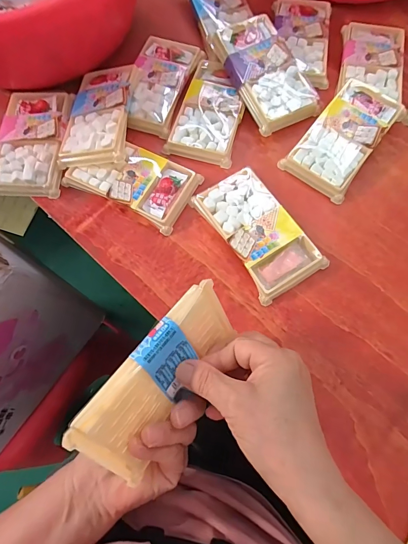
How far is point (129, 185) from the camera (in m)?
0.364
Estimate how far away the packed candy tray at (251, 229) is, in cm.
34.9
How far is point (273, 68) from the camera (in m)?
0.384
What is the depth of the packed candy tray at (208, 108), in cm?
39.7
